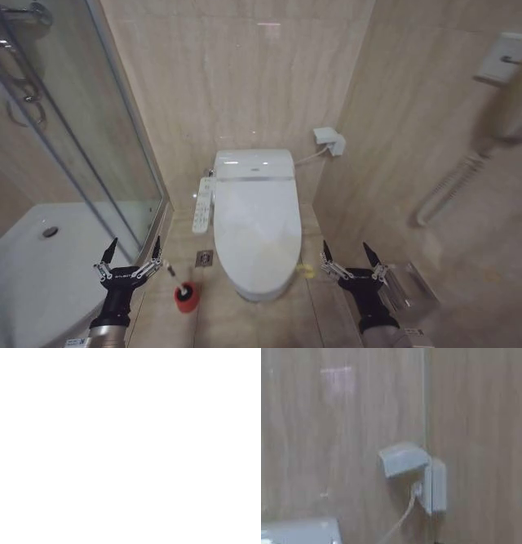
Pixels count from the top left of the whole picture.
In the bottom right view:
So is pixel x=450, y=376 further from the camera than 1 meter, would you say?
no
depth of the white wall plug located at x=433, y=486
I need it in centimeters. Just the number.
81.8
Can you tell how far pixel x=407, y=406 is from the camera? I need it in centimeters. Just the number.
89.1
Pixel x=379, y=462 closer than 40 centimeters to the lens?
no
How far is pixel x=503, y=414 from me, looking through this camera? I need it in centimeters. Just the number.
61.8
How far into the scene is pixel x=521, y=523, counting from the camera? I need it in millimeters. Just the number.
579
